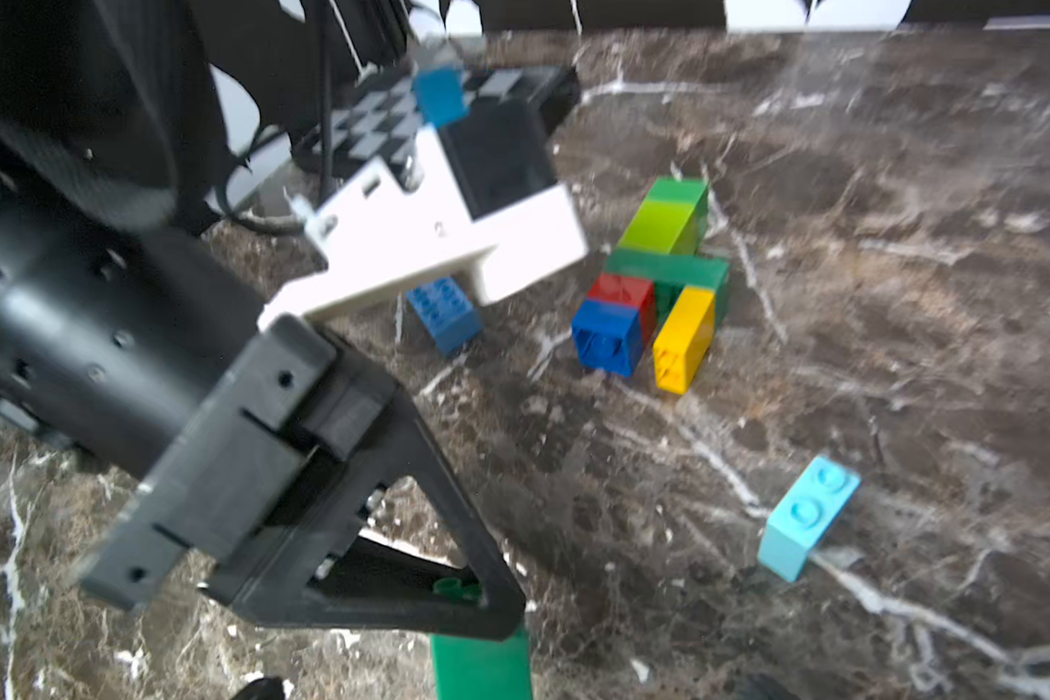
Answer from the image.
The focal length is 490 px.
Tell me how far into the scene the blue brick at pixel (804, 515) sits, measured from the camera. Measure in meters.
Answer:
Looks like 0.169 m.
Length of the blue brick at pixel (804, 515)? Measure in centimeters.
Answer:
Around 4.6 cm long.
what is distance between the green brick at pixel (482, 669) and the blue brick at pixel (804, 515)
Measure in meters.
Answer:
Roughly 0.121 m in a straight line.
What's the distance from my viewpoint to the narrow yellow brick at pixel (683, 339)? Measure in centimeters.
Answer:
It's roughly 23.3 cm from the lens.
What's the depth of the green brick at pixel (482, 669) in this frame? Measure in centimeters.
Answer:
About 16.0 cm from the camera.
